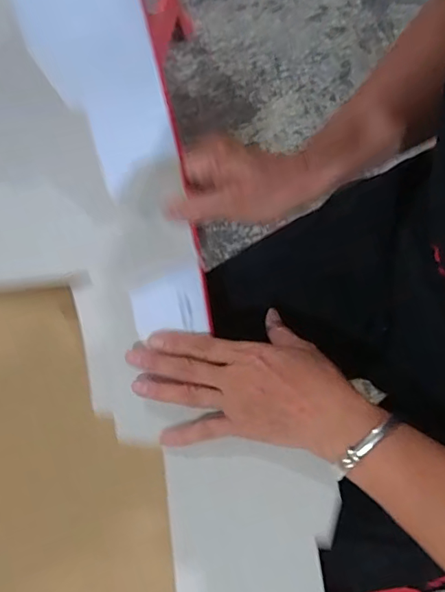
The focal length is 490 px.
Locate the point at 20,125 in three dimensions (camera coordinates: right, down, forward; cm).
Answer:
(-15.4, -12.5, 41.2)

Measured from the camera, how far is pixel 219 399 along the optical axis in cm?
36.2

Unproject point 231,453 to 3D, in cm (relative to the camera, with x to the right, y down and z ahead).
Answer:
(0.9, 13.0, 37.1)

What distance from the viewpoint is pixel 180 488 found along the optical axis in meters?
0.37

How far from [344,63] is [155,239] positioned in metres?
1.15

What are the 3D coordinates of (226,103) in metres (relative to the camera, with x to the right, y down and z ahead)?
(0.020, -0.472, 1.347)

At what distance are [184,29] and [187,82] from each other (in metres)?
0.14

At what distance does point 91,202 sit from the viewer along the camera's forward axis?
40.8cm

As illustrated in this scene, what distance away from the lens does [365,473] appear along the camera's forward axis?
304 mm

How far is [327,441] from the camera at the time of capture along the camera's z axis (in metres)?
0.32

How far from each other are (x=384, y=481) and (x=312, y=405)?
0.227 feet

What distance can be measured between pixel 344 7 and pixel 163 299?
1.30 m

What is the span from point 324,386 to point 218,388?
0.08m

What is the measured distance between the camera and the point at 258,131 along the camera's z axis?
1310mm

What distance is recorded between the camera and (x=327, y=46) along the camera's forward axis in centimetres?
136.6

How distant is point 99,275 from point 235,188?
0.13 metres

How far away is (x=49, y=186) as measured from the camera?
41.3 cm

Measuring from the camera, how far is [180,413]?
1.271ft
